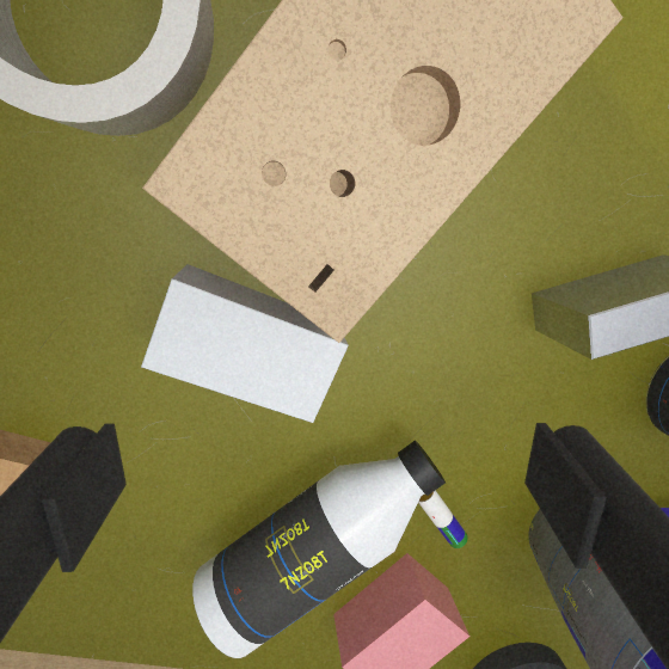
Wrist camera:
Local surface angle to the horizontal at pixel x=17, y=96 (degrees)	0
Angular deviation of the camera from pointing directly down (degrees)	19
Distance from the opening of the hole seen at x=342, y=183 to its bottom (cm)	2
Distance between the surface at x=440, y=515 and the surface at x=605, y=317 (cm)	16
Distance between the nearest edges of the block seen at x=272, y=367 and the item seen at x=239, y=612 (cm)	5
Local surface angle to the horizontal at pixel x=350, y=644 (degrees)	90
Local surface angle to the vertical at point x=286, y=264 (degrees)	90
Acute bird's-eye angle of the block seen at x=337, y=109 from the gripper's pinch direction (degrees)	49
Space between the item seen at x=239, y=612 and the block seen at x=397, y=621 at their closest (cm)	5
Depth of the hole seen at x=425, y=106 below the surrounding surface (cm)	1
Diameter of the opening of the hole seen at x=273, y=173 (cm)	1
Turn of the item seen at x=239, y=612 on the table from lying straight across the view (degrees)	36
